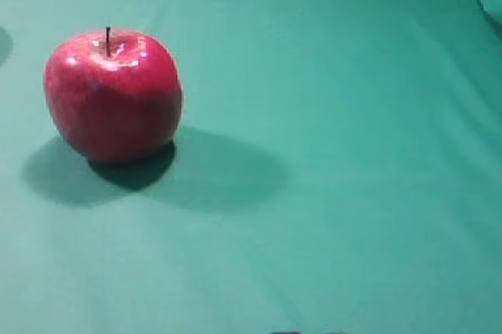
For this image, determine the depth of the apple. Measure in inches.
13.6
Planning a pinch grasp: is the apple narrower than the 1 in finger gap? Return a boolean.
false
